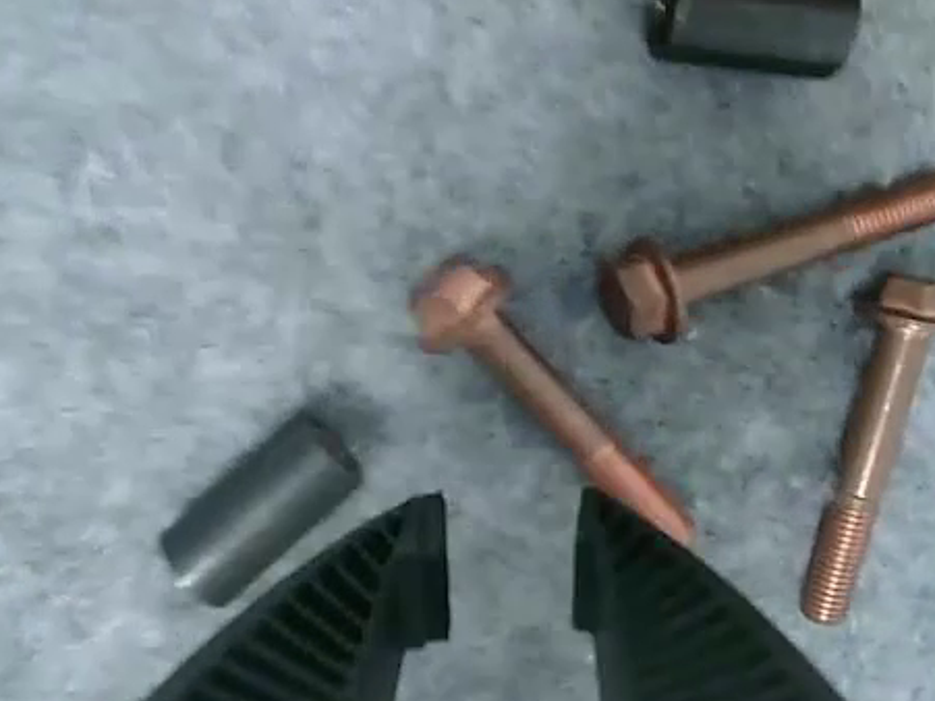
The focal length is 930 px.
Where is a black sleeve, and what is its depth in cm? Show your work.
Position in the image: (258, 507)
Edges: (175, 581), (341, 437)
Size in the image = sqrt((341 - 175)^2 + (581 - 437)^2) = 220 px
True size ≈ 3.7 cm
Depth = focal length * true size / size in the image = 930 * 3.7 / 220 = 15.6 cm
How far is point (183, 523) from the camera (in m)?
0.16
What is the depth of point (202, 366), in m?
0.17
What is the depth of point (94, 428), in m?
0.17
